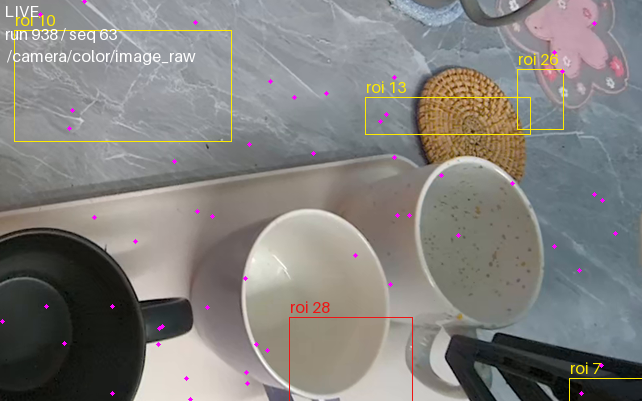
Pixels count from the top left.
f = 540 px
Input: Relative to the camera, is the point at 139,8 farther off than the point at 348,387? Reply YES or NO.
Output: YES
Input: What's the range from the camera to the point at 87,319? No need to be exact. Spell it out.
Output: Twenty-eight centimetres
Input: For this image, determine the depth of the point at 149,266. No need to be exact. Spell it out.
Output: Thirty-three centimetres
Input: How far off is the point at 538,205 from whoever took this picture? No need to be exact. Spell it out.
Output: Fifty-three centimetres
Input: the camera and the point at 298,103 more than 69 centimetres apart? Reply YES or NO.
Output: NO
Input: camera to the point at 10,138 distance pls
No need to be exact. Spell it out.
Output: Thirty centimetres
